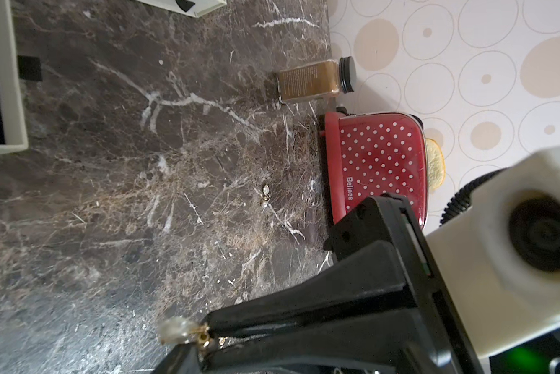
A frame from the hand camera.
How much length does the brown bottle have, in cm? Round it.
About 11cm.

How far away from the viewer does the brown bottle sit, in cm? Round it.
About 38cm.

